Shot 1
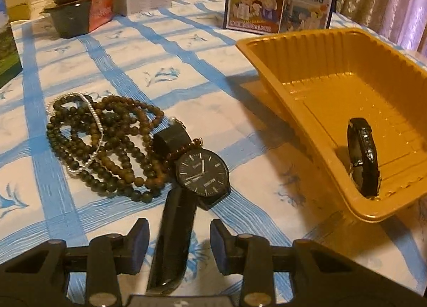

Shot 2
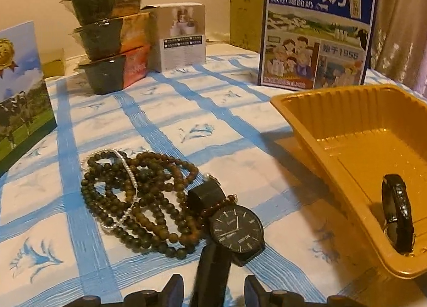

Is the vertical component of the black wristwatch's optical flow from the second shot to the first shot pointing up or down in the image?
up
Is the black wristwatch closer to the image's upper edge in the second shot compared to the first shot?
no
